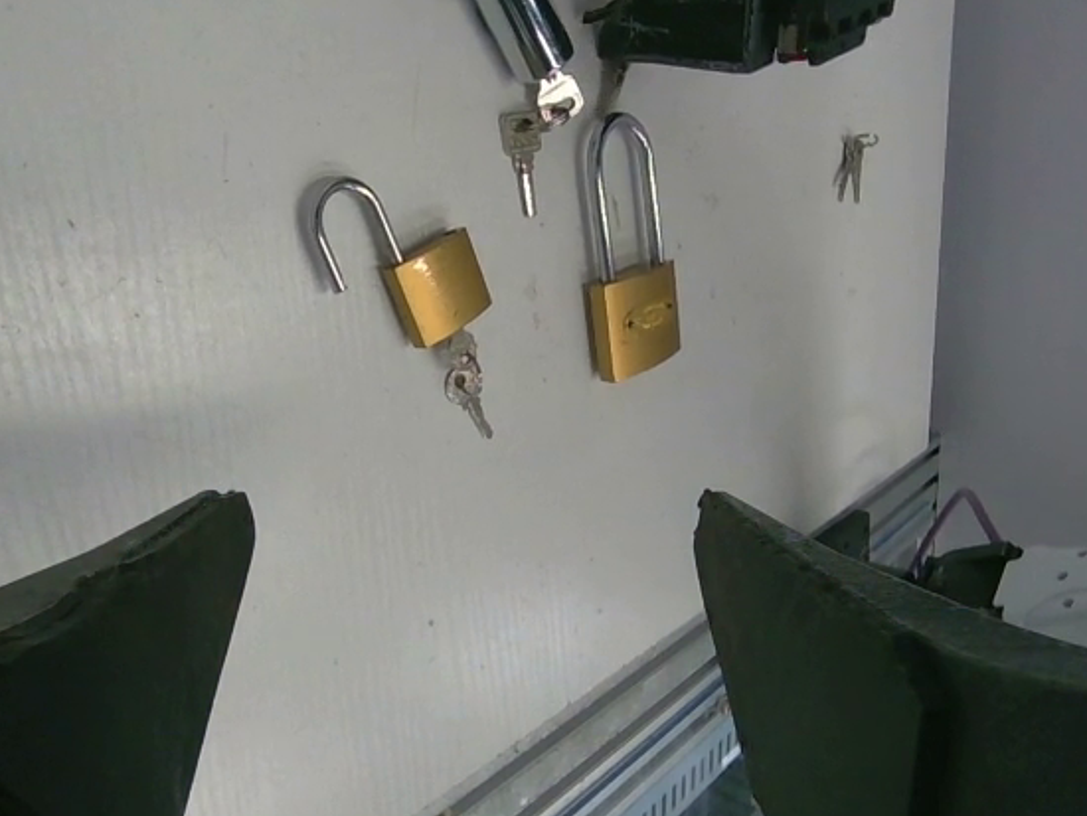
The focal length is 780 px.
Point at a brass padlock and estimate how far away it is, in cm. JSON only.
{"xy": [635, 325], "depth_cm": 35.5}
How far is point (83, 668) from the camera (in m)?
0.088
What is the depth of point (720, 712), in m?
0.491
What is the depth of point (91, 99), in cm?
20.0
